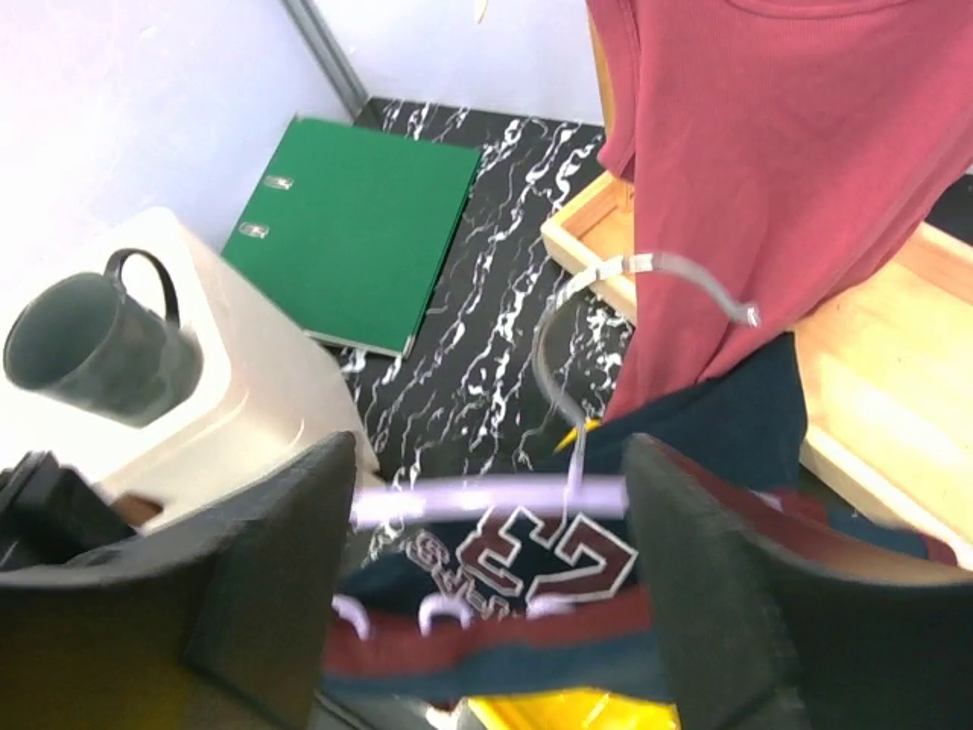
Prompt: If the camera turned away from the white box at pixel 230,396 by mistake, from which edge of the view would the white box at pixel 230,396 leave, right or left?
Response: left

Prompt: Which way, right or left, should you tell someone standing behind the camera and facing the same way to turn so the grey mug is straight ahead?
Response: left

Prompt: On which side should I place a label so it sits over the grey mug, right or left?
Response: left

